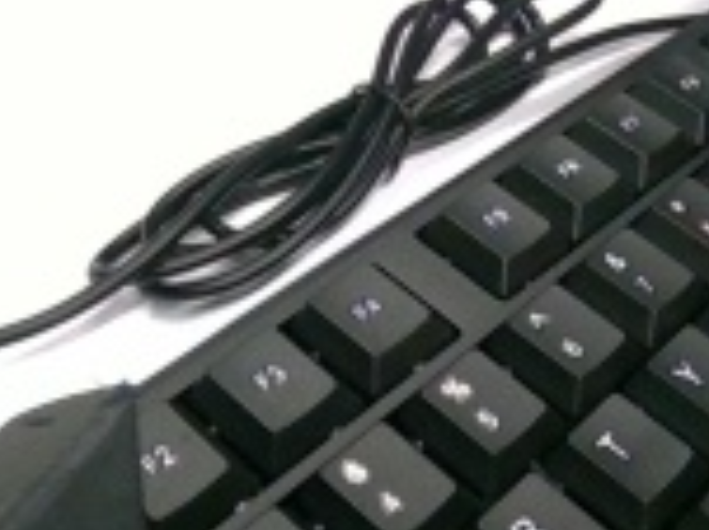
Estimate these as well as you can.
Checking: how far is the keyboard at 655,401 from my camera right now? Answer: Roughly 144 mm from the viewpoint.
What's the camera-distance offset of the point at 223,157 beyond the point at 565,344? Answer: It's 50 mm farther away.
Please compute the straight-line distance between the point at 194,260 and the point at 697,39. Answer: It's about 115 mm.
